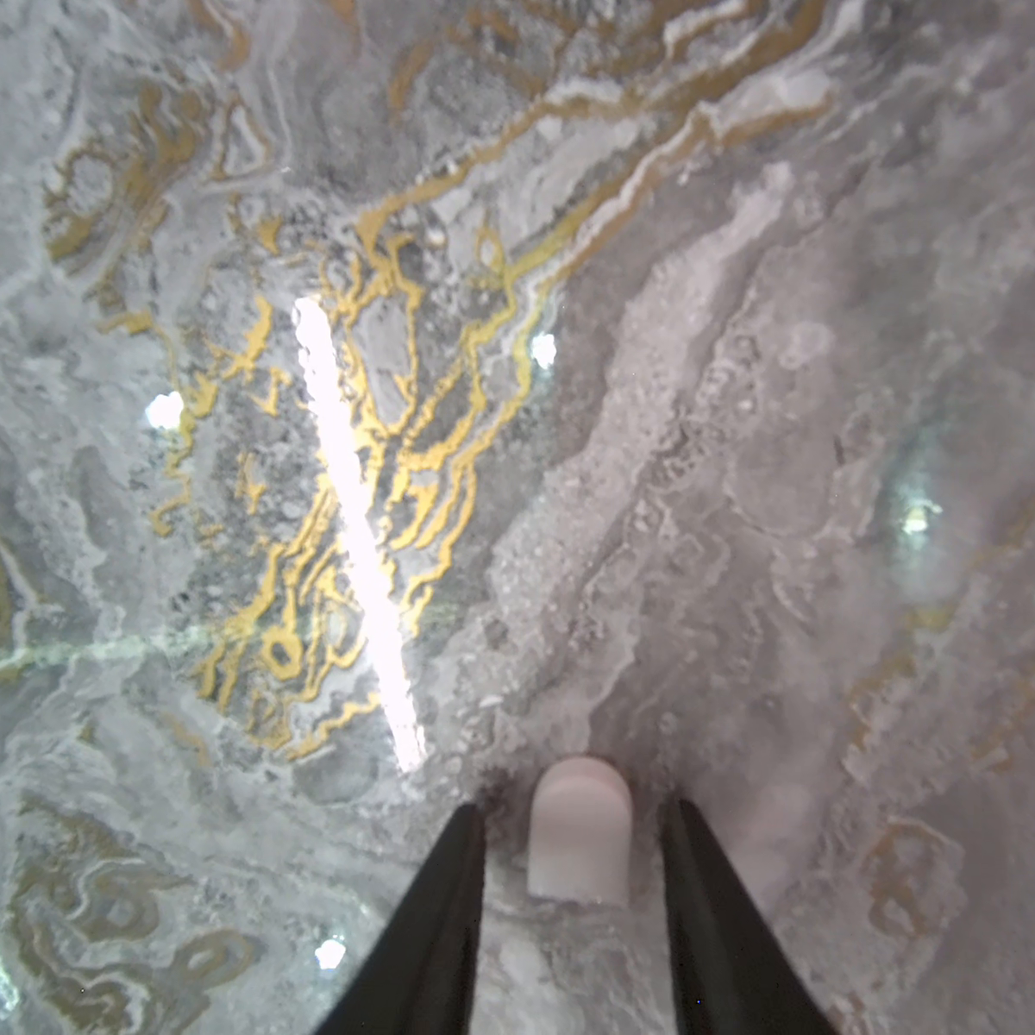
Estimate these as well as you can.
To grasp the white cover, what opening width is needed, in metres?
Answer: 0.016 meters
Say the depth of the white cover. I need it in metres.
Answer: 0.091 meters
dist the white cover at (579, 834) to the marble table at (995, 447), in metres?
Answer: 0.080 meters
